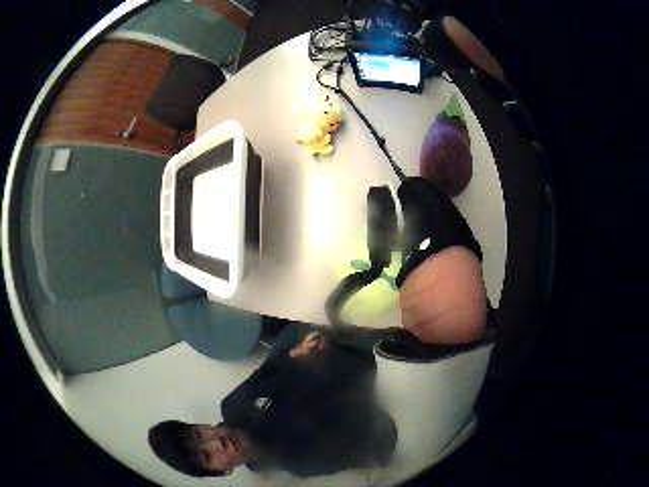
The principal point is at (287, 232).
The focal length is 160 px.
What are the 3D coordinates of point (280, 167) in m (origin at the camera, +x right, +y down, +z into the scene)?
(-0.015, -0.144, 0.329)

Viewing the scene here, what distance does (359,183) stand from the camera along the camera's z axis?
0.257m

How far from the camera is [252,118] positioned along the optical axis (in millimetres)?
368

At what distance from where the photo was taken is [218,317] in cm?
89.6

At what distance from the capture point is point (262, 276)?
0.363 m

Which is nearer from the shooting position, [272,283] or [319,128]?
[319,128]

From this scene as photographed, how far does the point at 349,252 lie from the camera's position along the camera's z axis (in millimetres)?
270

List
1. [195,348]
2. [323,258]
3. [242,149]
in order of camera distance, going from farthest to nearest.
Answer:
[195,348] > [323,258] > [242,149]

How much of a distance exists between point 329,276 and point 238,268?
0.168 meters

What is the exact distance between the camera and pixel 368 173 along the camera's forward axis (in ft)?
0.816

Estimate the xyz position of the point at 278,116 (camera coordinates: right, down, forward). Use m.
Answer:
(-0.022, -0.286, 0.329)

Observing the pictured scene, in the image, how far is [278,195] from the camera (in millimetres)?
334

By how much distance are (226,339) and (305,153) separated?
1.098m

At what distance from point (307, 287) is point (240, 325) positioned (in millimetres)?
761

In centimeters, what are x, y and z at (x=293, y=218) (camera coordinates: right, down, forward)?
(1.0, -3.0, 32.1)

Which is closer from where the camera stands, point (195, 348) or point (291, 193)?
point (291, 193)

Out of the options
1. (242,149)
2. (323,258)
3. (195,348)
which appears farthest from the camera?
(195,348)

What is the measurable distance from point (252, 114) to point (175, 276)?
3.432 ft

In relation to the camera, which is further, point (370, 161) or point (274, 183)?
point (274, 183)

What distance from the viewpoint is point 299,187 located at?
0.311 meters

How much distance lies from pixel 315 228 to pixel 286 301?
6.90 inches

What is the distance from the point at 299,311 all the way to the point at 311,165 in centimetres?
30.9

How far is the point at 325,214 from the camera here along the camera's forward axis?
0.947ft
